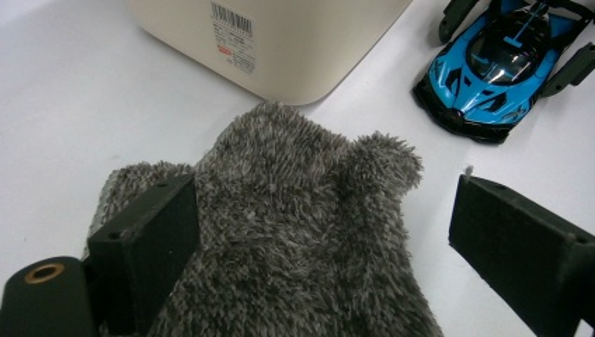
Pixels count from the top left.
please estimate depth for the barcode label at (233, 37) 16.3 centimeters
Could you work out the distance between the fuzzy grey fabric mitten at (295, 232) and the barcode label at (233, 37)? 10.8 centimeters
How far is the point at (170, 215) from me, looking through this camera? 7.7 centimeters
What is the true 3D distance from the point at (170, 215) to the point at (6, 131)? 18.0 centimeters
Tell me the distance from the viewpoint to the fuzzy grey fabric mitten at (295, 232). 13.3 centimeters
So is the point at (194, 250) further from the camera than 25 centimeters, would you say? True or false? False
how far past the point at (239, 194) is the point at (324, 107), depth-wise 7.4 centimeters
